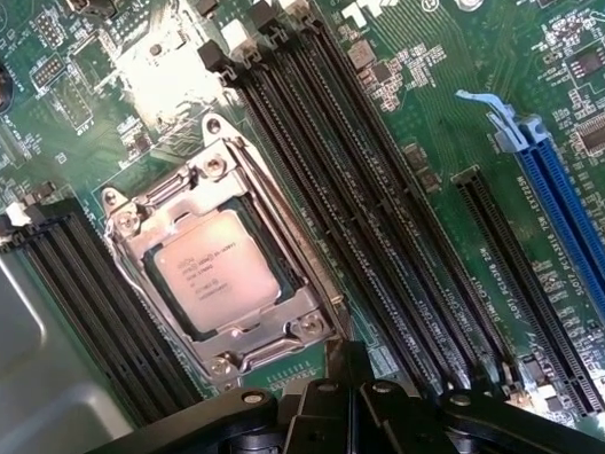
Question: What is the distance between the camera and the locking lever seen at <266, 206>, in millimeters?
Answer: 162

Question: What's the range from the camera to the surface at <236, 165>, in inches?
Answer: 6.3

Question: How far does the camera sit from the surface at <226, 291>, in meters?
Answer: 0.172

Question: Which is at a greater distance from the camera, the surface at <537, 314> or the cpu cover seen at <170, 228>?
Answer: cpu cover seen at <170, 228>

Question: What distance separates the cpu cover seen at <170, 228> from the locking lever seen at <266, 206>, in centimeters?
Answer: 4.0

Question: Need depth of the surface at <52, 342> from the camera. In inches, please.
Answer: 8.0

